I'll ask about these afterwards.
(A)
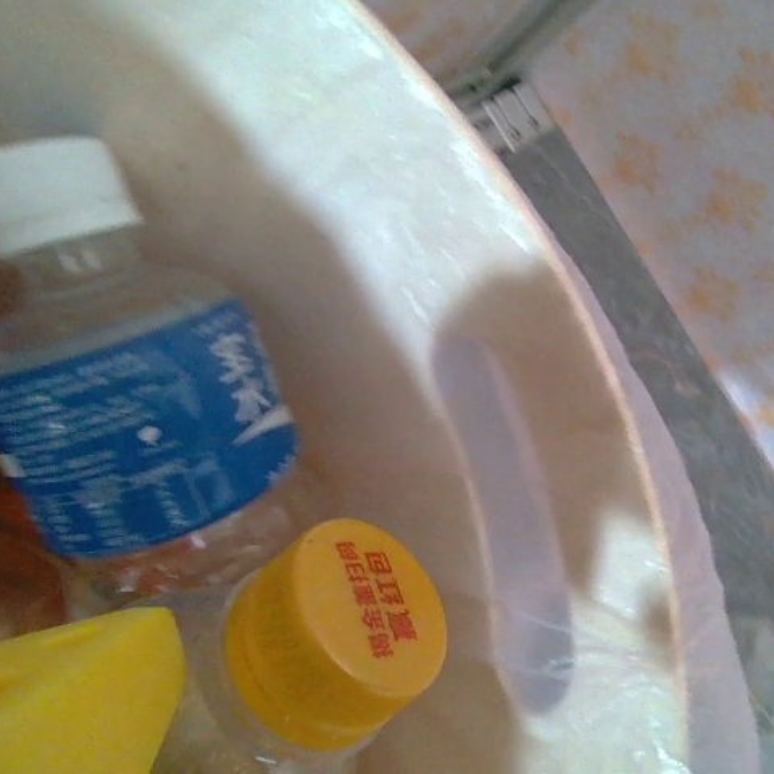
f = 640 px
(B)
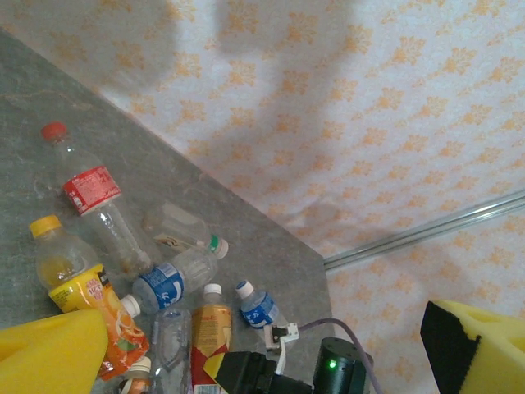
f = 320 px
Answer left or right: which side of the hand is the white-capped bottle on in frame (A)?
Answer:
Left
